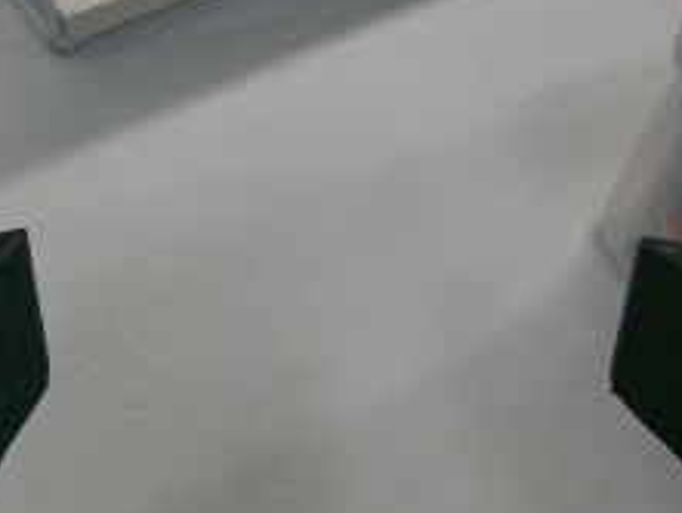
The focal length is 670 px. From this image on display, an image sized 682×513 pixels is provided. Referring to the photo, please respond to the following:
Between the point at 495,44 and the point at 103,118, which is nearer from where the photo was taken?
the point at 103,118

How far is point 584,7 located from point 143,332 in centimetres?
19.1

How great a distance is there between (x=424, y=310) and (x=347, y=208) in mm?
37

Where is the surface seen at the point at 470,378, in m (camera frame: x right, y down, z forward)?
(0.030, 0.028, 0.157)

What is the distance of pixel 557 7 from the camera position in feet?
0.804

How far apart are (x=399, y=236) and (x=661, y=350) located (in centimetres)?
9.3

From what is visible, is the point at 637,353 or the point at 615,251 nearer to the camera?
the point at 637,353

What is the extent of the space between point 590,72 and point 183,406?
0.167 meters

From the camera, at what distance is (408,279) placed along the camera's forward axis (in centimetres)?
17.3

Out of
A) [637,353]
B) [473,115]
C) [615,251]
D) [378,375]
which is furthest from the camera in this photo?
[473,115]

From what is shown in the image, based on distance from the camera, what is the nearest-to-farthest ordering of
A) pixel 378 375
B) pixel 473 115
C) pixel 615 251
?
1. pixel 378 375
2. pixel 615 251
3. pixel 473 115

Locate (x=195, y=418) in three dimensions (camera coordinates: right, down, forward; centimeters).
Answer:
(-3.3, 3.6, 14.7)

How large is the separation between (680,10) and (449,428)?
183 millimetres

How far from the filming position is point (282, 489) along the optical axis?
13.9 centimetres

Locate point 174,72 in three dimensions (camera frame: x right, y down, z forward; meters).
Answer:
(-0.054, -0.059, 0.215)

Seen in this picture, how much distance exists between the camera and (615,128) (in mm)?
210

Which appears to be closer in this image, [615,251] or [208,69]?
[615,251]

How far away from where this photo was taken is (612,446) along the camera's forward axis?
0.150 m

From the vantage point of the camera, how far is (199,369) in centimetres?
15.4

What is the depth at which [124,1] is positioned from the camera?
217mm

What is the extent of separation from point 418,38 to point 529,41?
3.7cm

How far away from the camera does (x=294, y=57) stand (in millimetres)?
222

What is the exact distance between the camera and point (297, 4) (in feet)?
0.783
